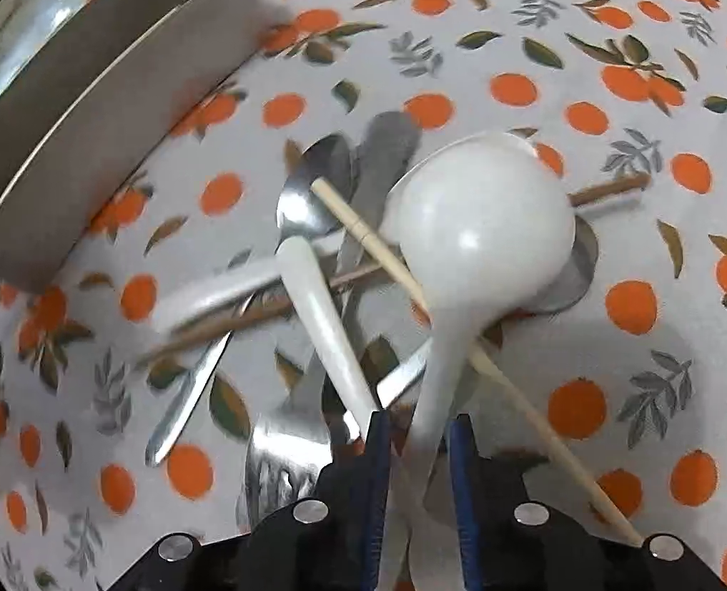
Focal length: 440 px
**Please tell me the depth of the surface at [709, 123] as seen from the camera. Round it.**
It's about 6 in away.

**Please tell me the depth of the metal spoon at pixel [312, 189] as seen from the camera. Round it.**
It's about 6 in away.

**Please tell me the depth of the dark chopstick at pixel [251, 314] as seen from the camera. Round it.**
It's about 6 in away.

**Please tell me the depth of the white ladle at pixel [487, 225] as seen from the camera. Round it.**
It's about 5 in away.

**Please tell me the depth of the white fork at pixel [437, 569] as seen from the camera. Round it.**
It's about 5 in away.

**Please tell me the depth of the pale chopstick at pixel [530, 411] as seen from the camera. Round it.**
It's about 5 in away.

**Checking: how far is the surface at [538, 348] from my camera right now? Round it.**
I'd estimate 5 in.

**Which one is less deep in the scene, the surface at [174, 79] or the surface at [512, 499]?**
The surface at [512, 499], by the look of it.

